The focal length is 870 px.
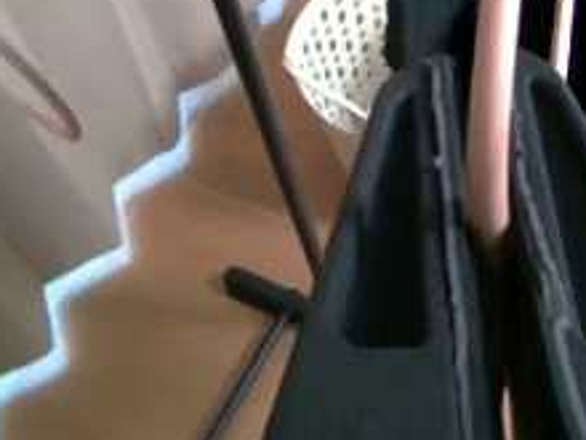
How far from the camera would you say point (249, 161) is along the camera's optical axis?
5.180 ft

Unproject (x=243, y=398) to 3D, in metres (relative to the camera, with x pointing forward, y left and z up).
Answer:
(1.343, 0.067, -0.260)

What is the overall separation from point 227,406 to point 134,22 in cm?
60.7

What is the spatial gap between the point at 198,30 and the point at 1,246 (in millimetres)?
490

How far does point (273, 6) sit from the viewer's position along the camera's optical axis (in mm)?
1753

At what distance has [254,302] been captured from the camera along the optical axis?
1.416m

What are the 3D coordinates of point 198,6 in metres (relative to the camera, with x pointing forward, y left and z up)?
(1.510, 0.161, 0.373)

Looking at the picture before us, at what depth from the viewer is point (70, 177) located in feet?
4.445

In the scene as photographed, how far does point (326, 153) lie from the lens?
60.38 inches

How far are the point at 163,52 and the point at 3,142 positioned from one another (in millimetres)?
367

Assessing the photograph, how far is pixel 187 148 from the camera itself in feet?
5.325

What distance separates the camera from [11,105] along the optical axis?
3.918 ft

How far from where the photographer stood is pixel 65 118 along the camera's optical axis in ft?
4.412

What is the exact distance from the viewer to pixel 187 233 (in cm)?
152.8

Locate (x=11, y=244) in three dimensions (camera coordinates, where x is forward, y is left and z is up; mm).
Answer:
(1370, 413, -30)
